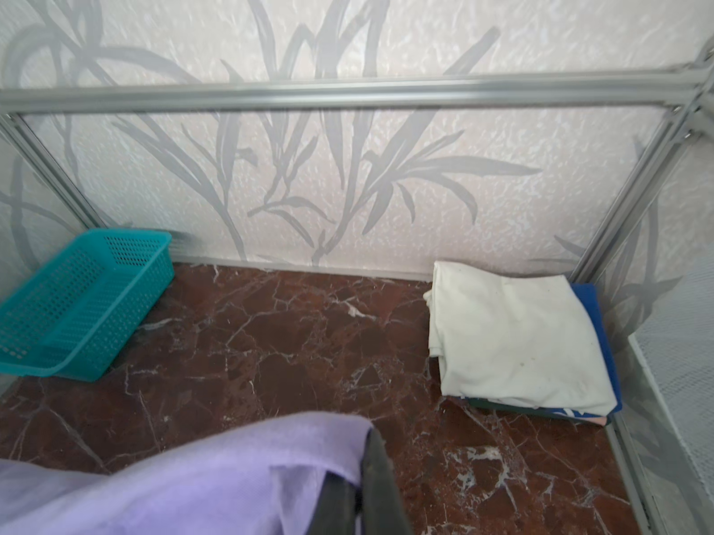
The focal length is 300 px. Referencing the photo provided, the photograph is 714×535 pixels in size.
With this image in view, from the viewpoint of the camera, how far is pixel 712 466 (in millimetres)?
261

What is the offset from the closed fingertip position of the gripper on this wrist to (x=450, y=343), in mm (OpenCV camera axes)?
(148, 61, 381)

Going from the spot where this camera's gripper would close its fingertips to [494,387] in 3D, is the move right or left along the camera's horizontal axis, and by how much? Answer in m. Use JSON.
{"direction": "right", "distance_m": 0.201}

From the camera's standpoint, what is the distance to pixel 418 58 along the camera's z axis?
45.6cm

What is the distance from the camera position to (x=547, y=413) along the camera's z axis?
0.474 m

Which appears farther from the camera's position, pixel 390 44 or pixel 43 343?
pixel 43 343

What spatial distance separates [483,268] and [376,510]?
0.711 meters

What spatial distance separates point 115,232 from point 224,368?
465mm

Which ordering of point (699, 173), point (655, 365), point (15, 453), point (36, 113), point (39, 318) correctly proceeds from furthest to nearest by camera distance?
point (39, 318), point (36, 113), point (15, 453), point (699, 173), point (655, 365)

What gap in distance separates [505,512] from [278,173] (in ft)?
2.170

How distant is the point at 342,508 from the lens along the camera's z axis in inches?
2.47

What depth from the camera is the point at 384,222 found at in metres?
0.671

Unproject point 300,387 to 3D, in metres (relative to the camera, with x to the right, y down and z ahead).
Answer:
(-0.104, 0.209, 0.557)

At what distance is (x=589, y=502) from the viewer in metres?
0.419

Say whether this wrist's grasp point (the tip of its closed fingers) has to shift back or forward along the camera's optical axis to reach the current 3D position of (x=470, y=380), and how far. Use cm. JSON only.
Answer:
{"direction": "forward", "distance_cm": 35.6}

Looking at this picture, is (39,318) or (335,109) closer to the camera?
(335,109)

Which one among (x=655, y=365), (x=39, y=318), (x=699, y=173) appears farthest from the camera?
(x=39, y=318)

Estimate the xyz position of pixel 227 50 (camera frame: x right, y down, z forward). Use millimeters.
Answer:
(-211, -331, 492)

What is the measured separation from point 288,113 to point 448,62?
0.911 ft

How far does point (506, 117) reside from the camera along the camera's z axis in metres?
0.491

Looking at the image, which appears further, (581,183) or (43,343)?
(43,343)

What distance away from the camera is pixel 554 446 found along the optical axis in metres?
0.467

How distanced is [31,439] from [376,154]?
0.785 meters

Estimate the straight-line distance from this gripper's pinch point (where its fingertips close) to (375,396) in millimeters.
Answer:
474

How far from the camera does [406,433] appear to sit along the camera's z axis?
49.4 centimetres

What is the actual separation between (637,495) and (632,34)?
0.615 meters

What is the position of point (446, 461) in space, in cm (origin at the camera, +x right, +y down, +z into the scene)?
(13.8, 28.0, 46.4)
